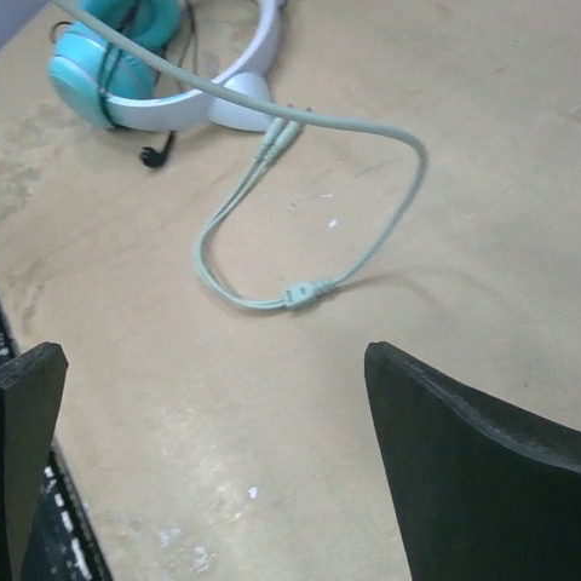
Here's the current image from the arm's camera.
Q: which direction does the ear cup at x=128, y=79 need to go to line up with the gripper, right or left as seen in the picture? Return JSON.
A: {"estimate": "right"}
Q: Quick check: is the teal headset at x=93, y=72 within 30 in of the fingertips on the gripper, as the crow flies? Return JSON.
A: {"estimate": true}
